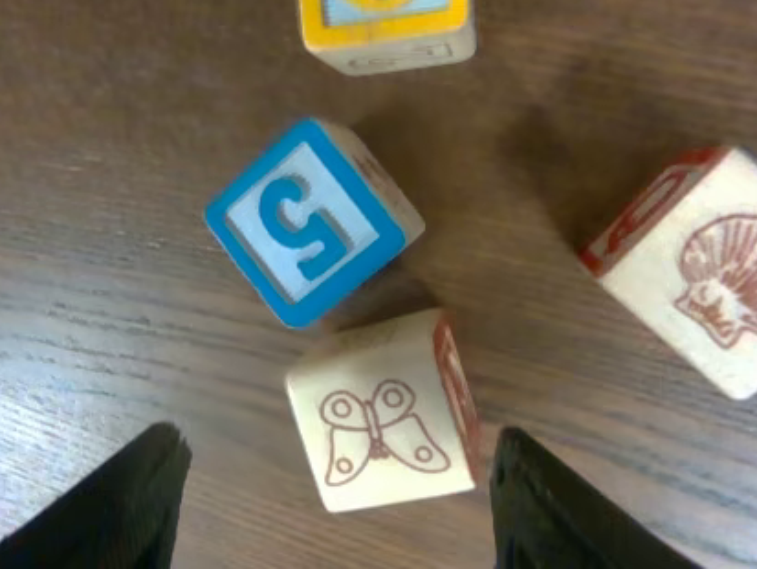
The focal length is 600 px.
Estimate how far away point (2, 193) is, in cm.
16.8
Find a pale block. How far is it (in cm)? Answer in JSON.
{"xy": [728, 265], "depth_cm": 9.6}
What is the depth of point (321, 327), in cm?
14.6
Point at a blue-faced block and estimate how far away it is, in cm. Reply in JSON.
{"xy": [312, 219], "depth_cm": 11.2}
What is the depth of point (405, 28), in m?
0.104
